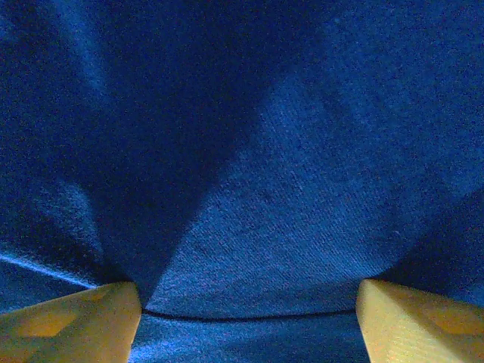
Q: For alignment with the navy cloth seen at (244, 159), how should the TCP move sideways and vertically in the tool frame? Give it in cm. Say it as you would aloud.
A: Left: zero centimetres and up: five centimetres.
